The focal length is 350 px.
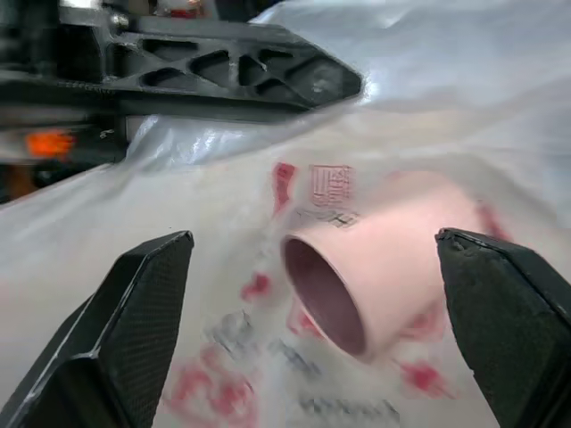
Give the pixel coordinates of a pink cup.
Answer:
[376,253]

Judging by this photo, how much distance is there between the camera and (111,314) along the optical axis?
0.202 feet

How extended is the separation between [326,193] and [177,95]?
14.7 cm

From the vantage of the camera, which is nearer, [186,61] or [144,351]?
[144,351]

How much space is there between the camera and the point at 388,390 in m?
0.183

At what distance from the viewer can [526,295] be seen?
0.065 metres

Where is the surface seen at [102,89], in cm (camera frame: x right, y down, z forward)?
(-4.7, -3.2, 9.2)

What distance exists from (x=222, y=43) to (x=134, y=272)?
0.066 meters

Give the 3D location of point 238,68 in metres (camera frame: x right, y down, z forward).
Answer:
(-0.012, -0.040, 0.097)

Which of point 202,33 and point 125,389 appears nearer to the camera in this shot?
point 125,389

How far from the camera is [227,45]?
9.7 centimetres

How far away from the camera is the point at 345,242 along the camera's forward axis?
0.139m

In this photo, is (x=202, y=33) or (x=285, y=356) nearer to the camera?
(x=202, y=33)

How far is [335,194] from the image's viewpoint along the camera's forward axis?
228mm

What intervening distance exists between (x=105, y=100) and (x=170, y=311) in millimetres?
60

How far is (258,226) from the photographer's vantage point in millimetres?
248

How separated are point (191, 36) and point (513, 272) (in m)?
0.098

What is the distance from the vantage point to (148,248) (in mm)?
81
